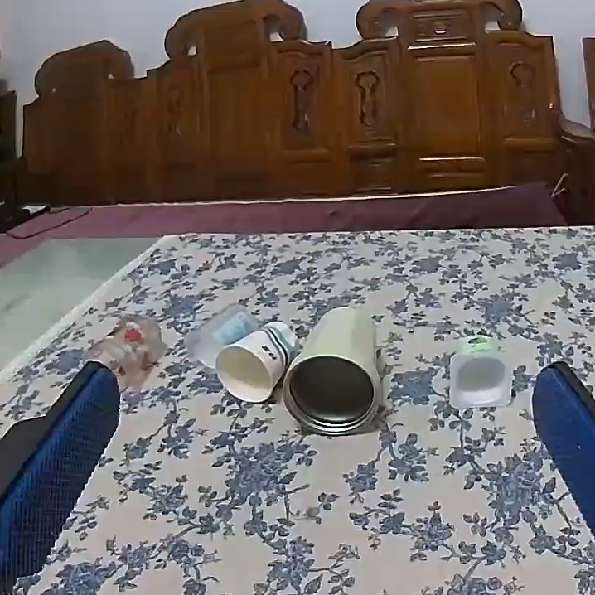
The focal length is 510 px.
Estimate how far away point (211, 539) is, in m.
0.356
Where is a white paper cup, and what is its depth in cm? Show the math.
Pixel: (252, 365)
Edge pixels: (246, 337), (274, 388)
Span in the image = sqrt((274 - 246)^2 + (388 - 337)^2) = 58 px
Physical span ≈ 6.1 cm
Distance = focal length * physical span / span in the image = 510 * 6.1 / 58 = 53.6 cm
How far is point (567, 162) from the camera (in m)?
1.228
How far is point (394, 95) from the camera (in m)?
1.561
